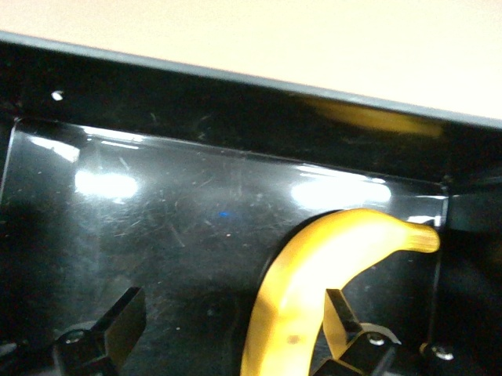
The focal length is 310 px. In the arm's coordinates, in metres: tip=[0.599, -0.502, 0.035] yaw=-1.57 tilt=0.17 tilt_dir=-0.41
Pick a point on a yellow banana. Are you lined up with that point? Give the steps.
Yellow banana: at (346, 242)
Spot straight below the gripper: (234, 289)
Error right in the picture ≈ 0.064 m
Error up in the picture ≈ 0.032 m
Picture right, in the arm's axes = (cos(yaw), sin(yaw)) = (cos(-1.57), sin(-1.57)) = (0.001, -1.000)
Picture up, in the arm's axes = (-sin(yaw), cos(yaw)) = (1.000, 0.001)
Move = error right · picture right + error up · picture up = 0.064 · (0.001, -1.000) + 0.032 · (1.000, 0.001) = (0.032, -0.064) m
Goal = tip + move = (0.599, -0.502) + (0.032, -0.064) = (0.631, -0.566) m
Length of the move = √(0.032² + (-0.064)²) = 0.072 m
Lined up (within 0.02 m)? 0.072 ≥ 0.02, so no
